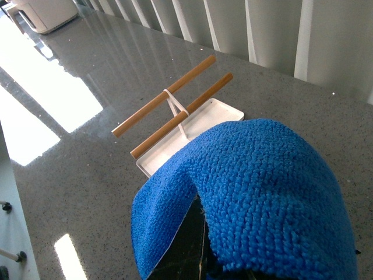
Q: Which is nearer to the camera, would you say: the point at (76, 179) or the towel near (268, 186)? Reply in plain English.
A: The towel near (268, 186) is nearer the lens.
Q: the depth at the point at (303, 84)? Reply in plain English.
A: Approximately 0.547 m.
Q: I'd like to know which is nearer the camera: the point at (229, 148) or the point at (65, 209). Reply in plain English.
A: The point at (229, 148) is the nearer one.
